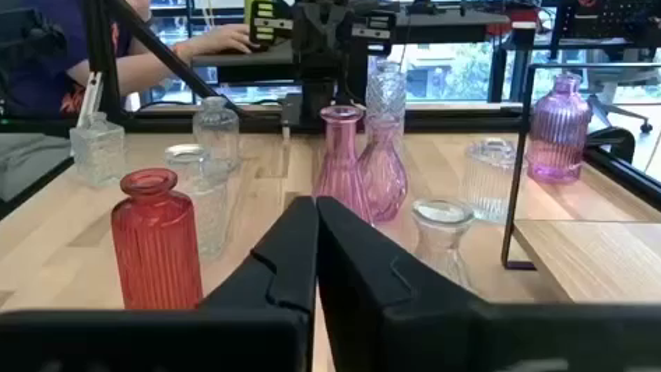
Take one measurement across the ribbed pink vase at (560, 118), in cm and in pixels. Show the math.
Real span ≈ 13.4 cm
Opposite edges: (552, 182), (567, 74)
Span in pixels = √((567 − 552)² + (182 − 74)²) = 109 px
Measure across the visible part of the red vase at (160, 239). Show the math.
Real span ≈ 4.8 cm
Opposite edges: (115, 245), (194, 235)
Span in pixels = √((194 − 115)² + (245 − 235)²) = 80 px
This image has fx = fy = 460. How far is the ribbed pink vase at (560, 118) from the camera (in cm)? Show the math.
Distance from the camera = focal length × real span ÷ span in pixels = 460 × 13.4 ÷ 109 = 56.6 cm
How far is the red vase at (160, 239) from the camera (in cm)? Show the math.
Distance from the camera = focal length × real span ÷ span in pixels = 460 × 4.8 ÷ 80 = 27.6 cm
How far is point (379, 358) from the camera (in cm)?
5.9
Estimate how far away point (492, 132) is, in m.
0.763
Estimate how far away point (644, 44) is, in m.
2.242
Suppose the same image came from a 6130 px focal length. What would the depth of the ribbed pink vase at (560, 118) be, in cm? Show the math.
Distance from the camera = focal length × real span ÷ span in pixels = 6130 × 13.4 ÷ 109 = 753.6 cm
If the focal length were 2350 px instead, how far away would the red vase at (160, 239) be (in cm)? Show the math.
Distance from the camera = focal length × real span ÷ span in pixels = 2350 × 4.8 ÷ 80 = 141.0 cm
